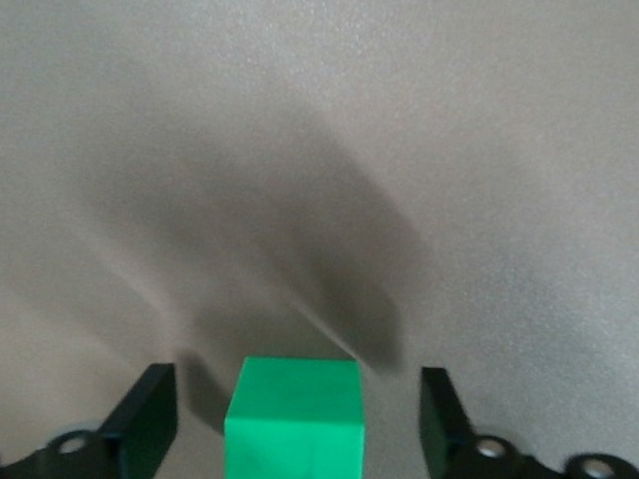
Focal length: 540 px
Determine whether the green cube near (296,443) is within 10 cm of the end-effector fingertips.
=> Yes
